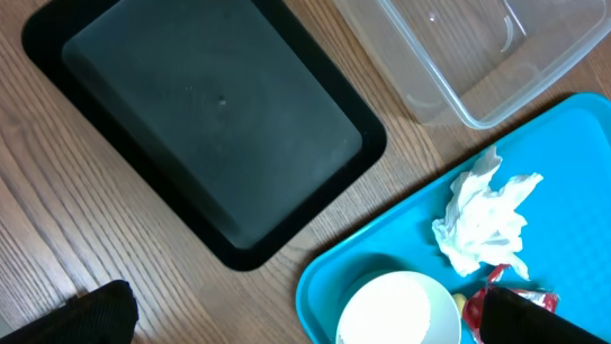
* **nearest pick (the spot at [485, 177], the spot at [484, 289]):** The spot at [485, 177].
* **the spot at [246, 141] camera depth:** 14 in.
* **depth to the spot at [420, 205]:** 15 in.
